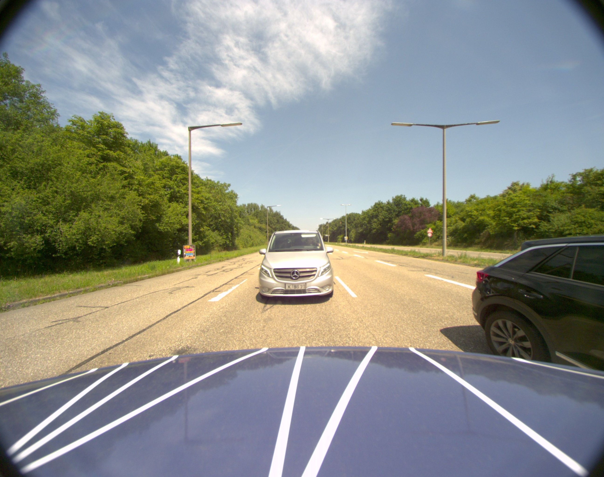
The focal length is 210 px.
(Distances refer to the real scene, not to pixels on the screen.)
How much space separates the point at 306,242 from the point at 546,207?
99.1 ft

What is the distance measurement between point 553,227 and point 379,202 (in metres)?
46.2

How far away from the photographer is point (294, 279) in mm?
5054

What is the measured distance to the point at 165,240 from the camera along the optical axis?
682 inches

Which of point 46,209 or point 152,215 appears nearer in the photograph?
point 46,209

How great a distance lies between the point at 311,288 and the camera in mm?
4781

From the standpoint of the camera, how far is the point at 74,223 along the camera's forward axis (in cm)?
964

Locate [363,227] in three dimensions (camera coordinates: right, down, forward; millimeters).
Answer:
(21471, -4649, 75194)

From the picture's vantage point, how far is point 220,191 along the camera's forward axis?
105 feet

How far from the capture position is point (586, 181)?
73.1 ft

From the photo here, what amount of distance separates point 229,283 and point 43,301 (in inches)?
192

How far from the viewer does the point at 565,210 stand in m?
21.7

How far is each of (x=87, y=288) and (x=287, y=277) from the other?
7058 mm

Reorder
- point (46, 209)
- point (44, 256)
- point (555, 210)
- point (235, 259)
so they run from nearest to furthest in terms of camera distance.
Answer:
point (46, 209)
point (44, 256)
point (235, 259)
point (555, 210)

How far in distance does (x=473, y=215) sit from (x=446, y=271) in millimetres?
27625

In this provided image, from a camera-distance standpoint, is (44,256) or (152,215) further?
(152,215)

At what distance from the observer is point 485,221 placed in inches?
1112

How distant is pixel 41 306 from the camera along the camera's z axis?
5.53 m

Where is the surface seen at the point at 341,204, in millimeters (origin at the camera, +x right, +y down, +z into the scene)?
(8184, -7623, 44876)

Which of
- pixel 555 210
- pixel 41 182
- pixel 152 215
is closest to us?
pixel 41 182

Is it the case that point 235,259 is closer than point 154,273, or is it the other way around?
point 154,273

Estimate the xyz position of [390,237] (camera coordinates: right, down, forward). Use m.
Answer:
(23.41, -0.85, 56.85)

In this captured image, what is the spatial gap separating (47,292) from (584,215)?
120 feet
